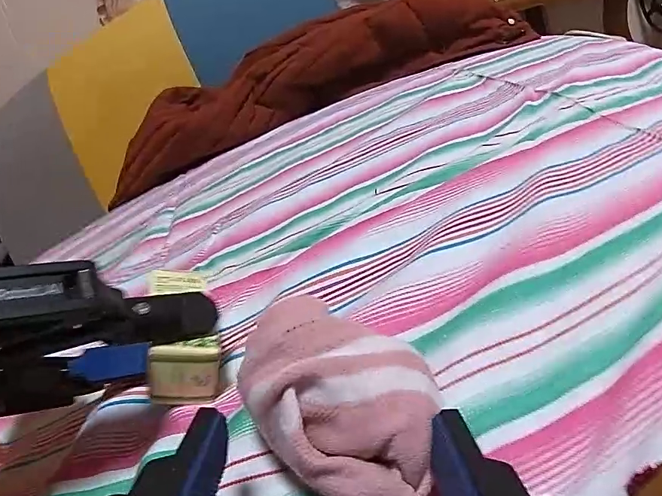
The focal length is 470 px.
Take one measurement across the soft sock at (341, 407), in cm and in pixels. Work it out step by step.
Actual span ≈ 5.5 cm
Opposite edges: (302, 486), (379, 334)
Span in the image = √((379 − 302)² + (486 − 334)²) = 170 px
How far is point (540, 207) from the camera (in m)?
0.223
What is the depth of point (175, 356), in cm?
19.3
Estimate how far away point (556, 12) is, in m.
0.831
